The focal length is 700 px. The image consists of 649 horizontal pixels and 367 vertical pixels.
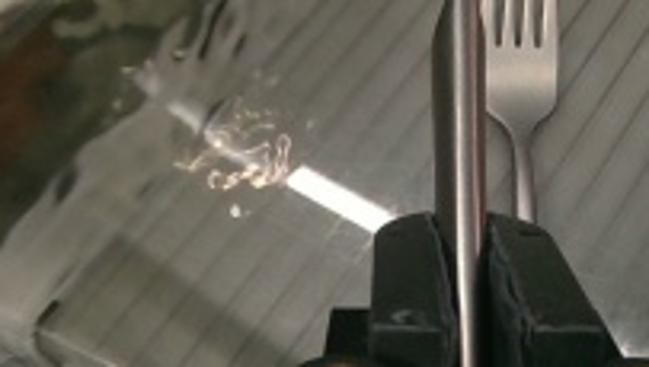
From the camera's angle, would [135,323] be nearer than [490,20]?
Yes

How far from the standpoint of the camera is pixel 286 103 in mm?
205

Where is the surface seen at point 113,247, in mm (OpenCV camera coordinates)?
(-57, 18, 193)

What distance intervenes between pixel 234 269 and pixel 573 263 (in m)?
0.09

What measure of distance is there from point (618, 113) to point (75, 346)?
162 mm

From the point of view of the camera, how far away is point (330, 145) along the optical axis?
0.20m

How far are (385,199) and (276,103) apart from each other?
4.4 centimetres

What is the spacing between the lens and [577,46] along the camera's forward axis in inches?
8.09

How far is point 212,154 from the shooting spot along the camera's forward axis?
201mm

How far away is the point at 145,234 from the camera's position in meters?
0.19

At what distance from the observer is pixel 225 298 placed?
0.604ft

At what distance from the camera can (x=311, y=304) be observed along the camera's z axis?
0.594ft

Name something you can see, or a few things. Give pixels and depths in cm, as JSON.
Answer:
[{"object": "fork", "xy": [525, 27], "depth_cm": 20.6}]

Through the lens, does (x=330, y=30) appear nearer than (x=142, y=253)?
No

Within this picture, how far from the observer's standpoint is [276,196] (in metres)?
0.19

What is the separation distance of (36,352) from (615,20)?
18.9cm

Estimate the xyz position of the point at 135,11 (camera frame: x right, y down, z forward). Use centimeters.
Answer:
(-4.1, -3.7, 15.7)
